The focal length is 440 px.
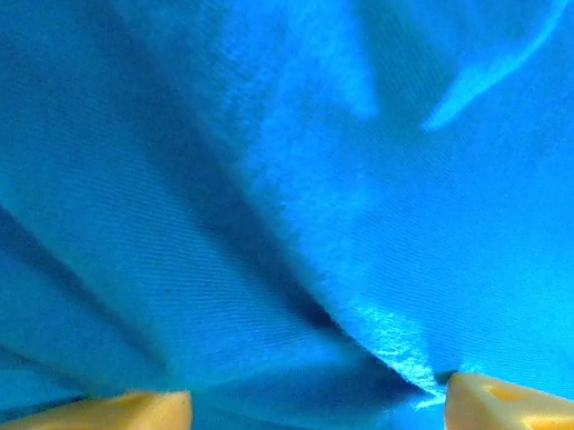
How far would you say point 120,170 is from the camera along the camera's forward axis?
2.64 inches

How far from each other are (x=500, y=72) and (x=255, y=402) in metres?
0.077

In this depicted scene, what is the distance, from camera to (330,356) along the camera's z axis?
0.273 feet

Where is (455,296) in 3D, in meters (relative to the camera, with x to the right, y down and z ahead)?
(0.035, 0.017, 0.088)

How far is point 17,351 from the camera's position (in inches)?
2.75

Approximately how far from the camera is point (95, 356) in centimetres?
7.2

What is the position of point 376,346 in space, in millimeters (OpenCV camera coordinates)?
(17, 25, 82)

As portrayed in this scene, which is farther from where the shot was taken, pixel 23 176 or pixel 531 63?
pixel 531 63

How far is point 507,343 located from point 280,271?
65 mm

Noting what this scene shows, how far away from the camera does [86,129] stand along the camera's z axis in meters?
0.065

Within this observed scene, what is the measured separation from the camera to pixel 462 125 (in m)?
0.085

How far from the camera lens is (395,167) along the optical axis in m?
0.082

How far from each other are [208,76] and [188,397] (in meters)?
0.056

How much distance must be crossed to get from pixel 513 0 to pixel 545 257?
61 millimetres

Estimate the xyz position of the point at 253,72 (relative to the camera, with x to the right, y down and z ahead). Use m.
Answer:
(-0.005, -0.021, 0.065)

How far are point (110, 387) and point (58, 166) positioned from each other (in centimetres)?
3.8

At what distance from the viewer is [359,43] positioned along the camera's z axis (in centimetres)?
7.2

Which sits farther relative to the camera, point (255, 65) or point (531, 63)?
point (531, 63)

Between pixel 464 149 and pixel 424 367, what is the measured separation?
0.146 ft

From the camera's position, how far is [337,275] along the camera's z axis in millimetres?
75
